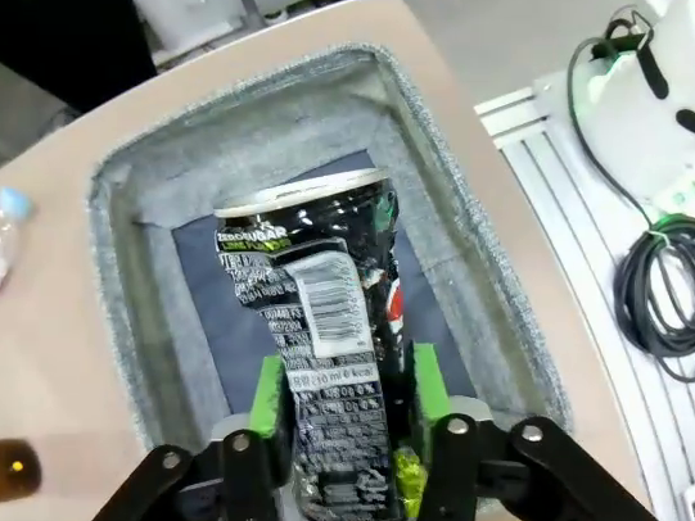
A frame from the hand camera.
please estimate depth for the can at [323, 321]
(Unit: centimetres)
about 11.5 cm
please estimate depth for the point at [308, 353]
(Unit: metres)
about 0.117 m
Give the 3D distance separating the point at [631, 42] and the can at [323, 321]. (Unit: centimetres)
about 54.8 cm
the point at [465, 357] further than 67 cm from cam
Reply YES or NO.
NO
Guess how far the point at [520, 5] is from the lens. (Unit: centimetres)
about 144.8 cm
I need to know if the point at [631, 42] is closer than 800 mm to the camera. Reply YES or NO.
YES
